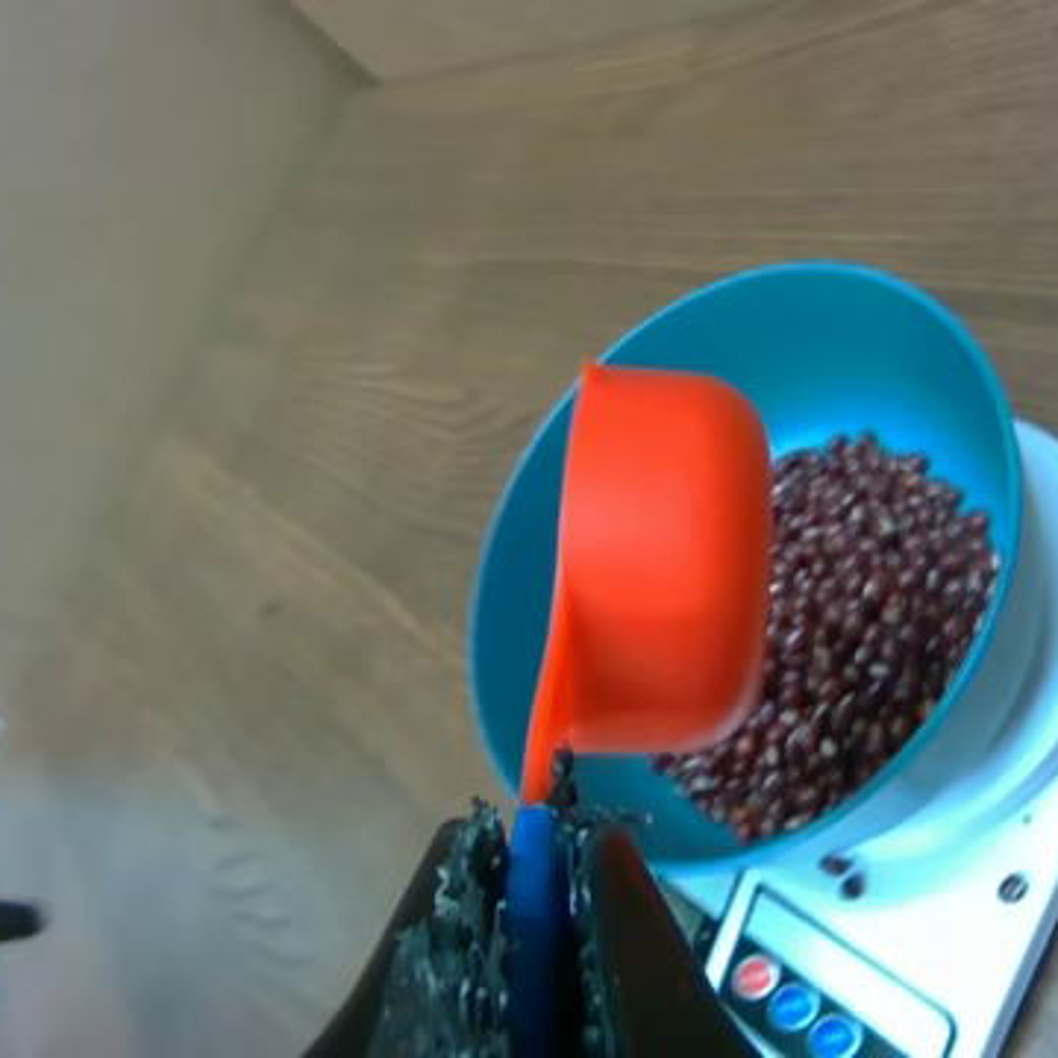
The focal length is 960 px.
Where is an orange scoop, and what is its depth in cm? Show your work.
Location: (662, 583)
Opposite edges: (557, 580), (764, 608)
Size in the image = √((764 − 557)² + (608 − 580)²) = 209 px
Actual size ≈ 3.0 cm
Distance = focal length × actual size / size in the image = 960 × 3.0 / 209 = 13.8 cm
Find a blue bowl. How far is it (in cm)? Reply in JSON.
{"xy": [850, 357], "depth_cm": 28.0}
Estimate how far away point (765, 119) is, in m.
0.48
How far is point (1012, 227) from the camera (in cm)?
34.9
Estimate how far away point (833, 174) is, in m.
0.42
